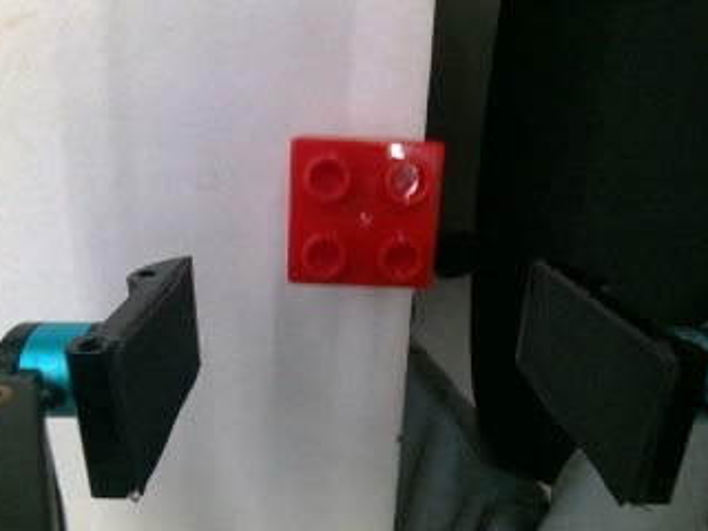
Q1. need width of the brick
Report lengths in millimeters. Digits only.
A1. 30

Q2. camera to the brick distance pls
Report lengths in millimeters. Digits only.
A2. 96

